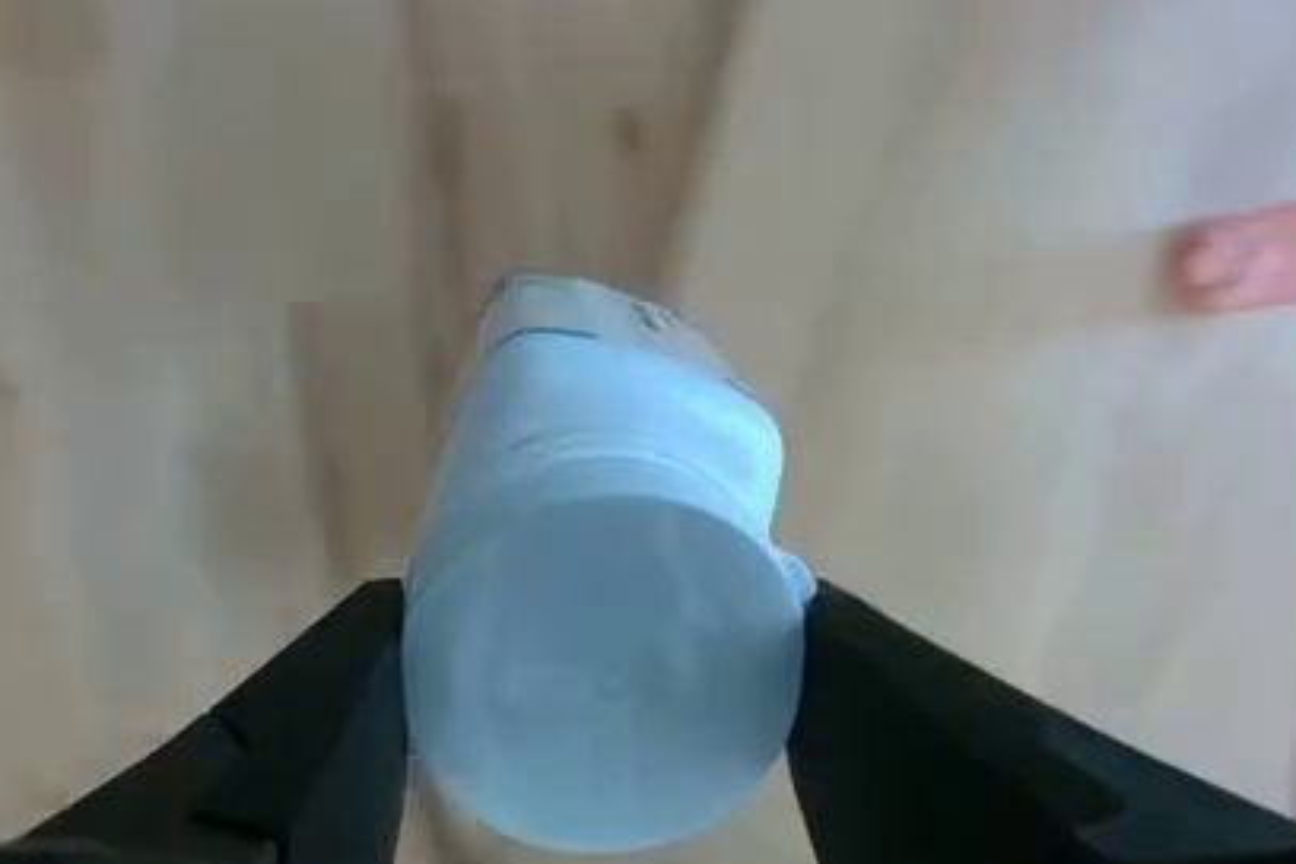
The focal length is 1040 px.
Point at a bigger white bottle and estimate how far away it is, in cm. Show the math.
Location: (601, 646)
Edges: (423, 524), (802, 630)
Span in the image = √((802 - 423)² + (630 - 524)²) = 394 px
Physical span ≈ 3.7 cm
Depth = focal length · physical span / span in the image = 1040 · 3.7 / 394 = 9.8 cm
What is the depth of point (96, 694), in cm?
35.5
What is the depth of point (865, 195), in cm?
24.8
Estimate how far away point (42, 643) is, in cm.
35.1
